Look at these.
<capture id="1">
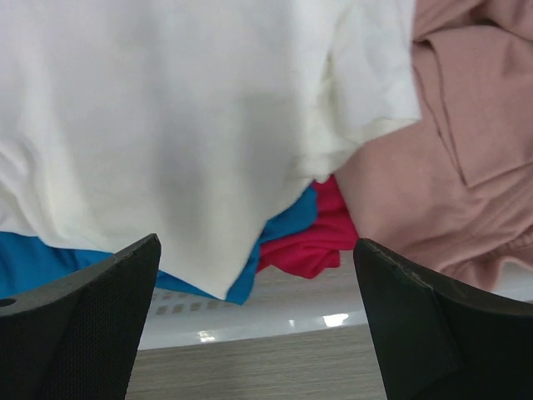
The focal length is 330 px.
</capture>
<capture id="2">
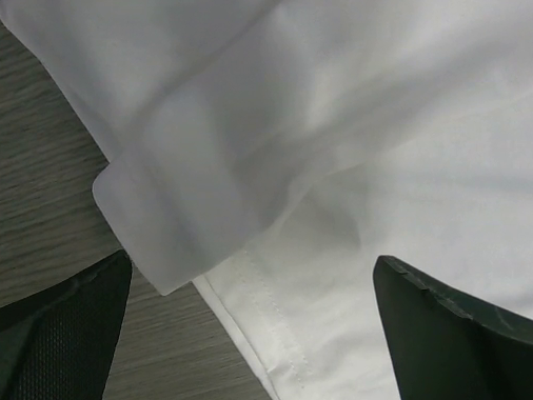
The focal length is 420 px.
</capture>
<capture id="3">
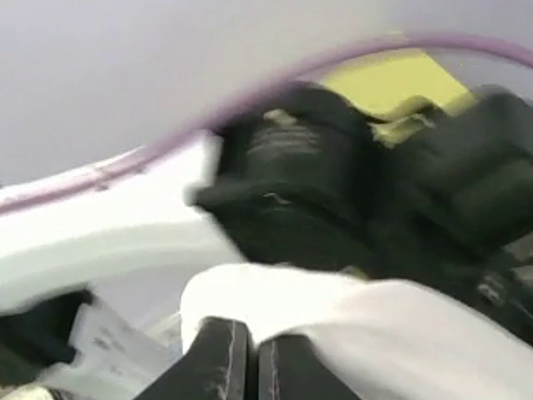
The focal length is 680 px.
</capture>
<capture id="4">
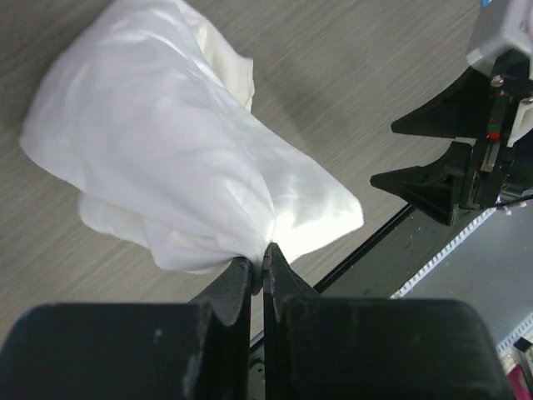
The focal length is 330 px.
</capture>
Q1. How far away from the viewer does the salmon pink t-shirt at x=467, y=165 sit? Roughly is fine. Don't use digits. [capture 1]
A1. seventeen centimetres

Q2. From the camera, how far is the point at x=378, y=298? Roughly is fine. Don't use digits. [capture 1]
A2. twelve centimetres

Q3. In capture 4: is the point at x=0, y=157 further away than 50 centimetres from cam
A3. no

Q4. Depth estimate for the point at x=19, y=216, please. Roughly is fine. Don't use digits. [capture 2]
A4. fifteen centimetres

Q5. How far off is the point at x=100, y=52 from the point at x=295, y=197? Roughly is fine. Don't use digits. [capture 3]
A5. forty-five centimetres

